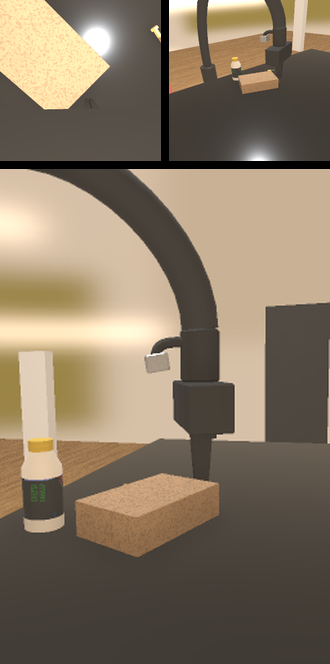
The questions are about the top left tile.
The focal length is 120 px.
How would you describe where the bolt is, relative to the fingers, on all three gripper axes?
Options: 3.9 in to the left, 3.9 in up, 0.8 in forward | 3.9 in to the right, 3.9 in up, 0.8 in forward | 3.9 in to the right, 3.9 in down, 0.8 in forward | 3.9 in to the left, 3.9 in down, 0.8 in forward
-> 3.9 in to the right, 3.9 in up, 0.8 in forward
